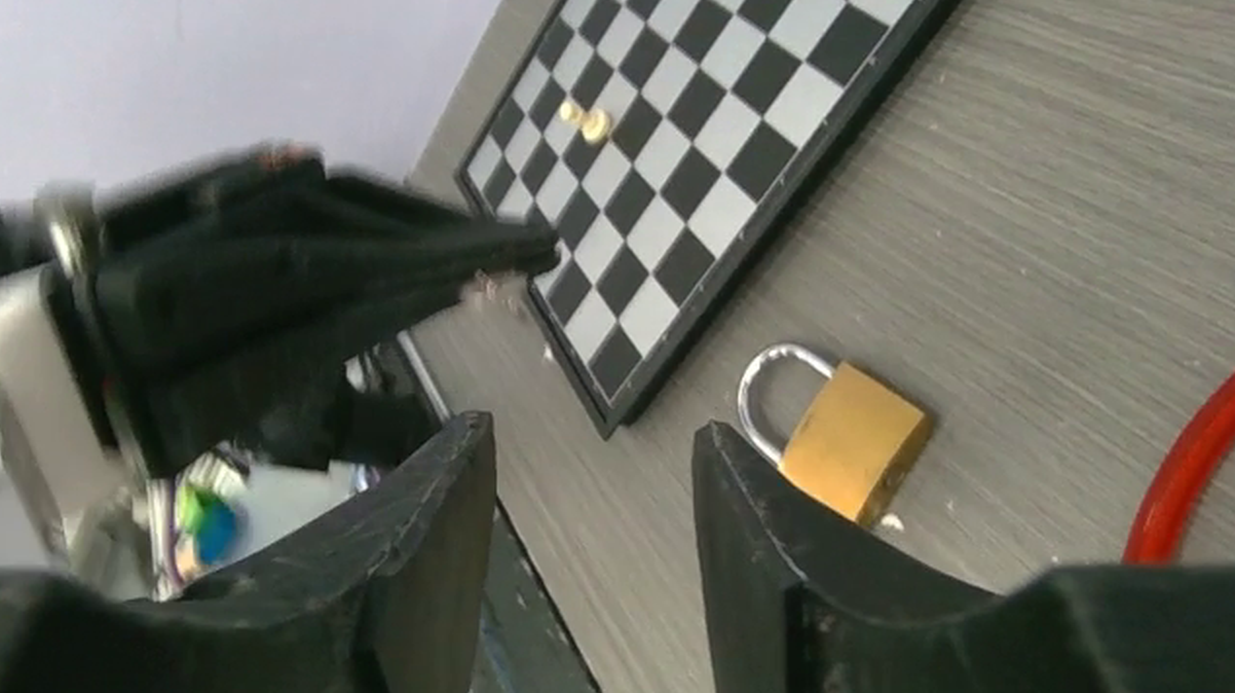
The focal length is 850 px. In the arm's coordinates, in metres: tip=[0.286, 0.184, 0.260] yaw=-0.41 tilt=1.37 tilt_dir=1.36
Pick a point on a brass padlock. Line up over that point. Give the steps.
Brass padlock: at (850, 452)
Spot straight below the gripper: (1067, 565)
Error right in the image ≈ -0.075 m
Error up in the image ≈ 0.055 m
Image right, in the arm's axes = (cos(yaw), sin(yaw)) = (cos(-0.41), sin(-0.41)) = (0.917, -0.399)
Image up, in the arm's axes = (-sin(yaw), cos(yaw)) = (0.399, 0.917)
Move = error right × image right + error up × image up = -0.075 × (0.917, -0.399) + 0.055 × (0.399, 0.917) = (-0.047, 0.080) m
Goal = tip + move = (0.286, 0.184) + (-0.047, 0.080) = (0.239, 0.264) m
Length of the move = √((-0.047)² + 0.080²) = 0.093 m
Lined up before the move (within 0.02 m)? 0.093 ≥ 0.02, so no
